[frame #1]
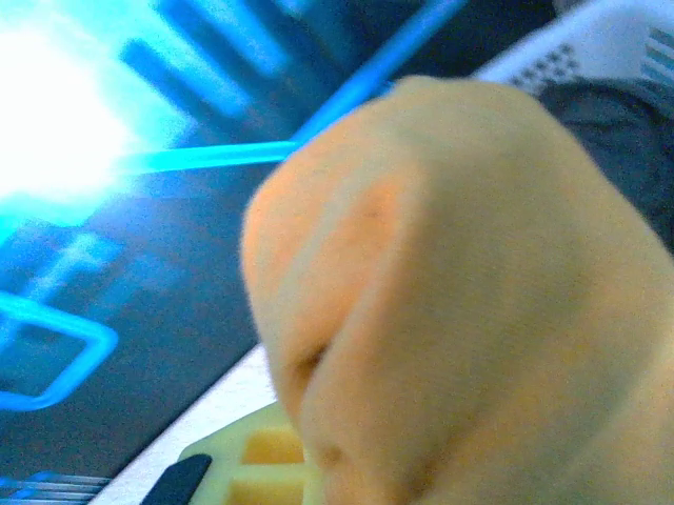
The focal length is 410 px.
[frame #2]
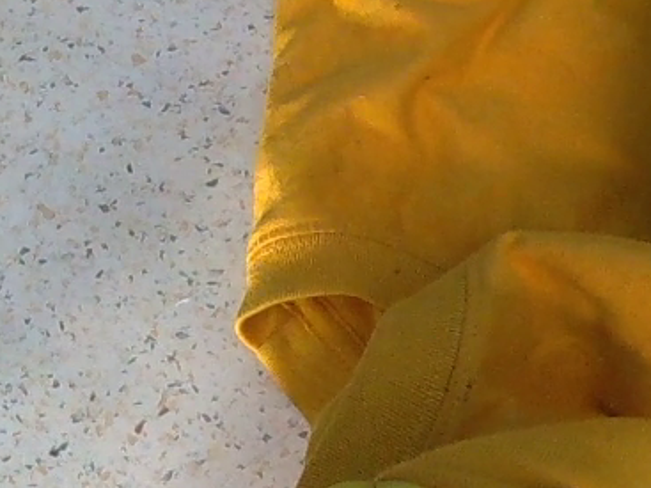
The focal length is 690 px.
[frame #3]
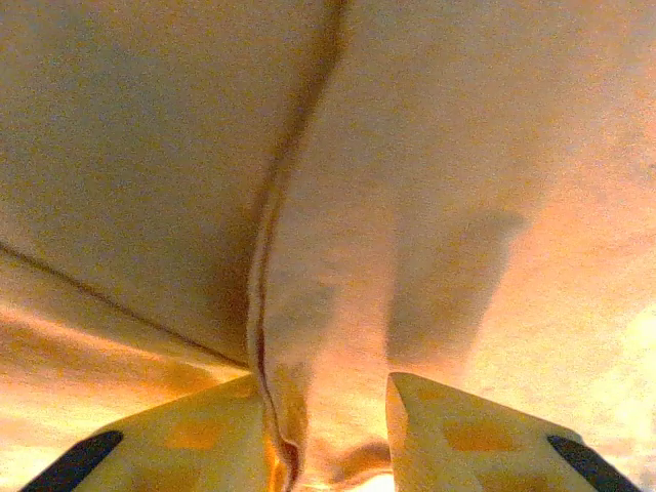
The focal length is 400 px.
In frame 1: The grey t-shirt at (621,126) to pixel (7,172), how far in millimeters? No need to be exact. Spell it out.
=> four hundred nine millimetres
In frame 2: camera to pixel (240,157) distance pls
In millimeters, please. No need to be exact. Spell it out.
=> two hundred thirty-six millimetres
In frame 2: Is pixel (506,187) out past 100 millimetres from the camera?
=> yes
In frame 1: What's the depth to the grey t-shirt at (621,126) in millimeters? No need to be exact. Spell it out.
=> two hundred fifty-one millimetres
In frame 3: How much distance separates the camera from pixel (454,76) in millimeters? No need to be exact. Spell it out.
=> seventy-five millimetres
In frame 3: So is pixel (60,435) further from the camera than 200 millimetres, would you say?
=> no
